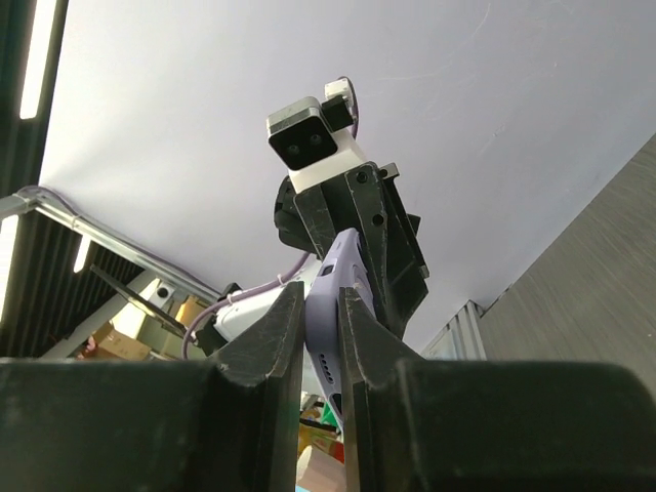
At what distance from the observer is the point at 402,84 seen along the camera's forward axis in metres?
0.68

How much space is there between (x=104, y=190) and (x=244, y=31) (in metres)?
0.47

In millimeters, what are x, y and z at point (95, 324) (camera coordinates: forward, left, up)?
(4289, 2518, -851)

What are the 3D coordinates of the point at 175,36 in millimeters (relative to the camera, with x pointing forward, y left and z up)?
(704, 272, 370)

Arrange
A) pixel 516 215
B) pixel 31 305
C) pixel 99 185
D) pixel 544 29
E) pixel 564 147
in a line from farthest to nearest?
pixel 31 305, pixel 99 185, pixel 516 215, pixel 564 147, pixel 544 29

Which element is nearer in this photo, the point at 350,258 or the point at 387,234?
the point at 350,258

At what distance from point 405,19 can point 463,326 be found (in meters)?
0.56

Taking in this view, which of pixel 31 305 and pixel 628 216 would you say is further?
pixel 31 305

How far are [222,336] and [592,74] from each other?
2.226ft

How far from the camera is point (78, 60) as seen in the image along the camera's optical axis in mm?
757

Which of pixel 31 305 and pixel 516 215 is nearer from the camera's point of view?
pixel 516 215

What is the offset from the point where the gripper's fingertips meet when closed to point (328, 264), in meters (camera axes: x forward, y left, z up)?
(0.042, -0.002, 0.009)

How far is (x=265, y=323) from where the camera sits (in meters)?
0.10

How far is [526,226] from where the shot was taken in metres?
0.74

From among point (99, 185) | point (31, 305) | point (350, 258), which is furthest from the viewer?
point (31, 305)

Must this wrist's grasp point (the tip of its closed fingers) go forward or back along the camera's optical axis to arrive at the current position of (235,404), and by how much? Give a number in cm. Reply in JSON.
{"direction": "back", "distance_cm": 10.3}

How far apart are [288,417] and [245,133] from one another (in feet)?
2.41

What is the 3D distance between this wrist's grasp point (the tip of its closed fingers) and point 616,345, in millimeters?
459

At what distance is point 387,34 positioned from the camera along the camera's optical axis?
64.7 cm

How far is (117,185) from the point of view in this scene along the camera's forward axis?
0.86 m

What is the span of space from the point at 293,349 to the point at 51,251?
147.68 inches

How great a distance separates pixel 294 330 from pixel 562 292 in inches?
23.65

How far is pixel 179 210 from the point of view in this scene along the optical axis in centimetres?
85.7

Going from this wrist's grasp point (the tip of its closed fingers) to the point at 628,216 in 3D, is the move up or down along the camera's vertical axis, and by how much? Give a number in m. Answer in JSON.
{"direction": "up", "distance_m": 0.057}

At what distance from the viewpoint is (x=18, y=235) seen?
269.3cm

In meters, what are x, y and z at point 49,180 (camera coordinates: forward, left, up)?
(0.889, 0.626, 0.144)

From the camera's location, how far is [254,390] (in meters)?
0.05
